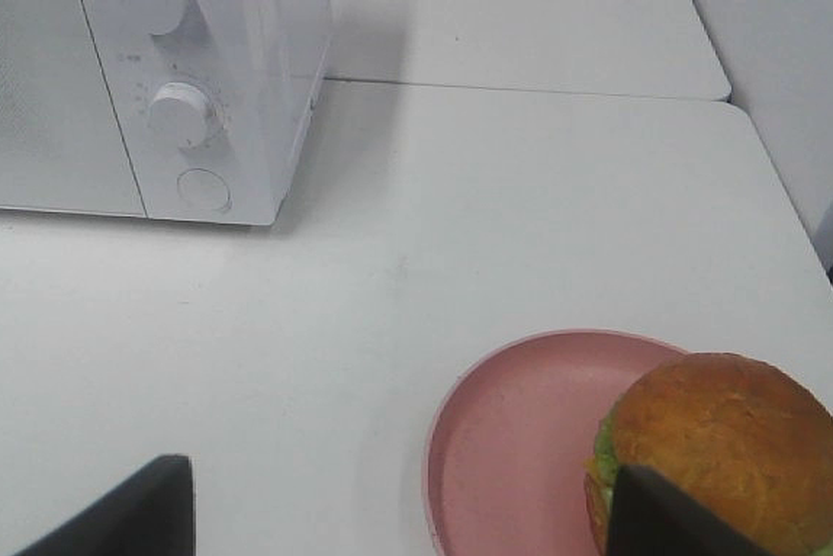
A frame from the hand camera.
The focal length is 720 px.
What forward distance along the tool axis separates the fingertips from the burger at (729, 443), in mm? 166 mm
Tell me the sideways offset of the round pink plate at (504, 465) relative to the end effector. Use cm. right 5.7 cm
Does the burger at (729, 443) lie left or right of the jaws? right
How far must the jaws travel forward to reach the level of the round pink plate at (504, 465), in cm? 24.9 cm
